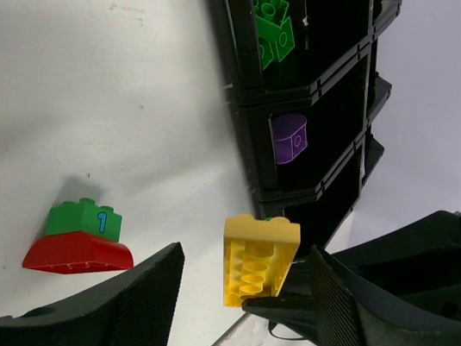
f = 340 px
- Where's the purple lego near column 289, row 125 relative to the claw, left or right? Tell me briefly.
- My answer: right.
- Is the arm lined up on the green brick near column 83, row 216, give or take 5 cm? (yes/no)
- no
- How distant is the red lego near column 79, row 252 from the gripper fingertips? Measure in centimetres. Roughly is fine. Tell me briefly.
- Approximately 11 cm.
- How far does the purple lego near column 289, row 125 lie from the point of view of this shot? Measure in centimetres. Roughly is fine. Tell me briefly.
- It's about 38 cm away.
